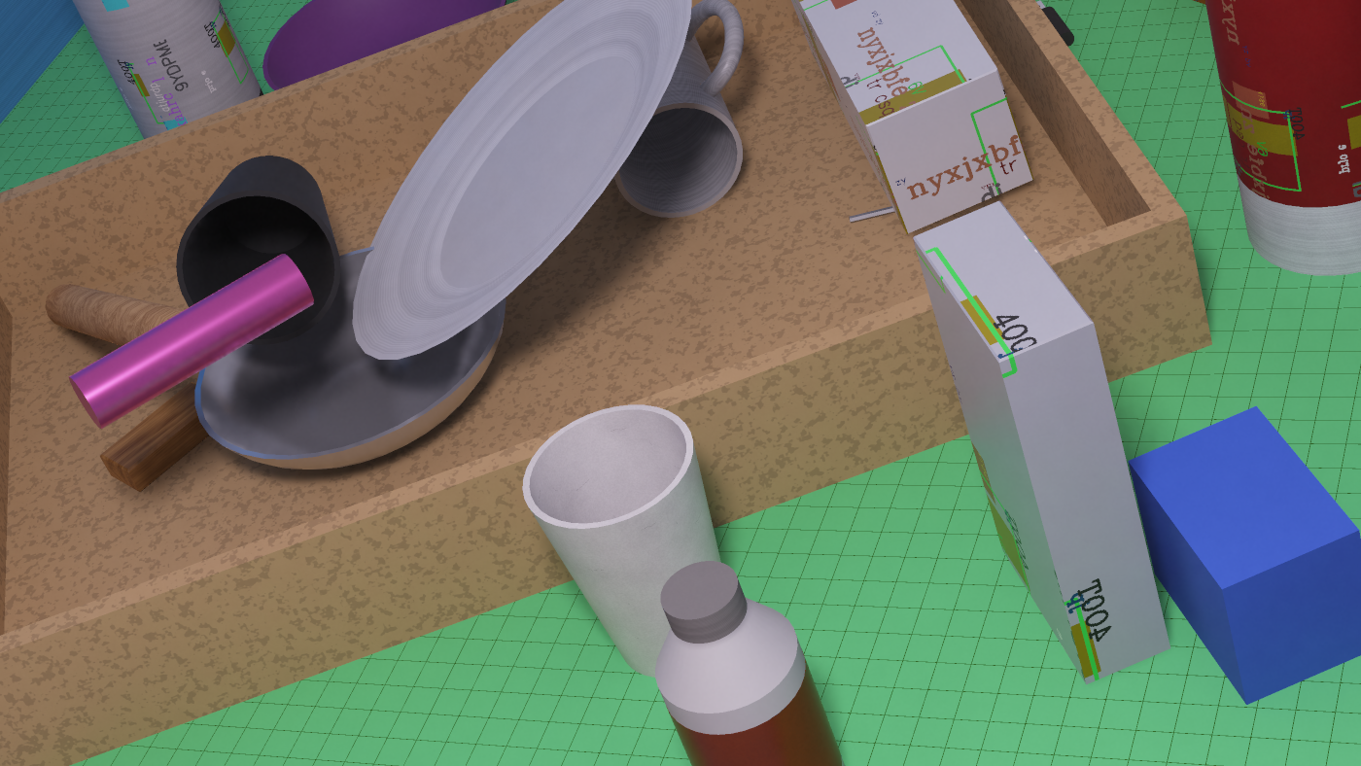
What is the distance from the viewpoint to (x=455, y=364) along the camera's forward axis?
1.259 meters

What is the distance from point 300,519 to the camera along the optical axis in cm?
120.5

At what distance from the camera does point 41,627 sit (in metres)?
1.081

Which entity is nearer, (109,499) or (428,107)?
(109,499)

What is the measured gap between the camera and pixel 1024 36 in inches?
48.53

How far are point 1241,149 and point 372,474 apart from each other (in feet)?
1.465

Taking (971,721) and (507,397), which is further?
(507,397)

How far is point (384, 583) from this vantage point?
3.600 feet

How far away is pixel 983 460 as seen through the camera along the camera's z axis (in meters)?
1.003

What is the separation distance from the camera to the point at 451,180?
1299 millimetres

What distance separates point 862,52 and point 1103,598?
1.265 ft

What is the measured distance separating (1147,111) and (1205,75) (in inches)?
1.53

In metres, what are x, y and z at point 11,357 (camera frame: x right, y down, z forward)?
(-0.381, -0.015, 1.395)

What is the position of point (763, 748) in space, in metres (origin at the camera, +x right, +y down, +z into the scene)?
(0.031, 0.138, 0.925)

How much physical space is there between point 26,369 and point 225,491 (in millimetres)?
206

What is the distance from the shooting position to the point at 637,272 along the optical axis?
128.2 cm
